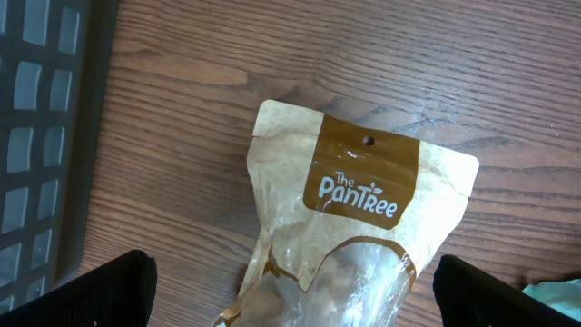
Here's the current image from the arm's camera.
How far back from the lens is the point at (375, 290) (inches)? No need to be exact.
8

camera distance: the point at (277, 183) less than the point at (223, 136)? Write 1 for yes and 0 for no.
1

How do the point at (139, 164) and the point at (23, 217) compare, which is closer to the camera?
point at (23, 217)

Please compute the straight-line distance between the point at (23, 217) and the point at (223, 136). Use inches. No need to be exact.
5

What distance separates the point at (88, 81) from the camera (inches)? No need to be exact.
8

Is the separation between the point at (129, 71) and the camera under 20 inches? Write 1 for yes and 0 for no.
1

How far is it from the point at (277, 183) over to the point at (129, 71) (inches)? No need to be exact.
6

